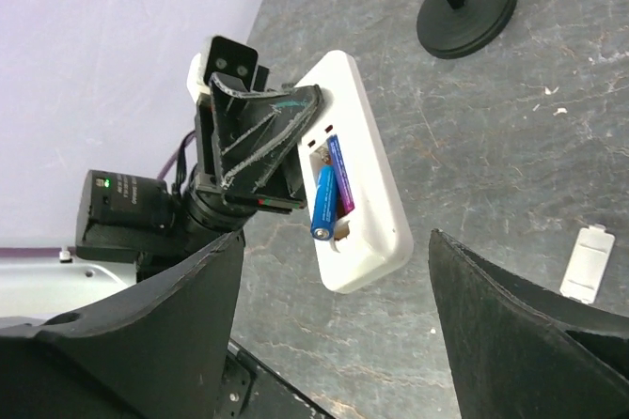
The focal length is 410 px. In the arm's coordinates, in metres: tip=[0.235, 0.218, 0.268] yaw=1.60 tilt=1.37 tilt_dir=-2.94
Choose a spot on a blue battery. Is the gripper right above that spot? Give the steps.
Blue battery: at (324, 209)
Spot straight below the gripper: (380, 257)
Offset right in the picture: about -0.024 m
Offset up in the picture: about 0.025 m
Picture right, in the arm's axes = (cos(yaw), sin(yaw)) = (cos(1.60), sin(1.60)) = (-0.029, 1.000)
Picture up, in the arm's axes = (-sin(yaw), cos(yaw)) = (-1.000, -0.029)
Move = offset right * picture right + offset up * picture up = -0.024 * (-0.029, 1.000) + 0.025 * (-1.000, -0.029) = (-0.024, -0.025) m
New position = tip + move = (0.235, 0.218) + (-0.024, -0.025) = (0.211, 0.193) m
Distance to move = sqrt((-0.024)^2 + (-0.025)^2) = 0.035 m
Lined up (within 0.02 m)? 0.035 >= 0.02, so no
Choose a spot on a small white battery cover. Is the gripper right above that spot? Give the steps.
Small white battery cover: at (585, 271)
Spot straight below the gripper: (380, 257)
Offset right in the picture: about 0.041 m
Offset up in the picture: about 0.028 m, ignoring height (the point only appears below the landing spot because of the viewpoint)
Picture right, in the arm's axes = (cos(yaw), sin(yaw)) = (cos(1.60), sin(1.60)) = (-0.029, 1.000)
Picture up, in the arm's axes = (-sin(yaw), cos(yaw)) = (-1.000, -0.029)
Move = offset right * picture right + offset up * picture up = 0.041 * (-0.029, 1.000) + 0.028 * (-1.000, -0.029) = (-0.029, 0.040) m
New position = tip + move = (0.235, 0.218) + (-0.029, 0.040) = (0.206, 0.258) m
Distance to move = sqrt((-0.029)^2 + 0.040^2) = 0.049 m
Lined up (within 0.02 m)? 0.049 >= 0.02, so no
